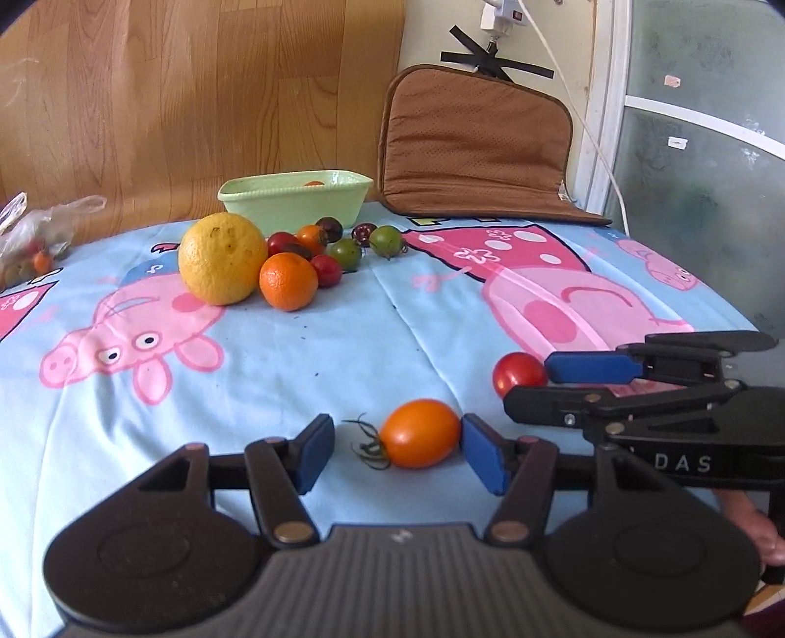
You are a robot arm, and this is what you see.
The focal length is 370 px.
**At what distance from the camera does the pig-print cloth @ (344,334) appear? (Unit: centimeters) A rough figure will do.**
I'd say 22 centimeters.

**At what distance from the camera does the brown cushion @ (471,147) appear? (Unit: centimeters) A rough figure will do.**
I'd say 54 centimeters.

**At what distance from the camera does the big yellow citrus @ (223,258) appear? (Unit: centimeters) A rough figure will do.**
I'd say 21 centimeters.

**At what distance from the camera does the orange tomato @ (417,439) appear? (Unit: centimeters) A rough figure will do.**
I'd say 14 centimeters.

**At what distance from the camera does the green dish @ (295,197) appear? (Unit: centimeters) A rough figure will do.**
I'd say 33 centimeters.

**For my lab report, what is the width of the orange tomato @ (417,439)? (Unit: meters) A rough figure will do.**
Close to 0.03 meters.

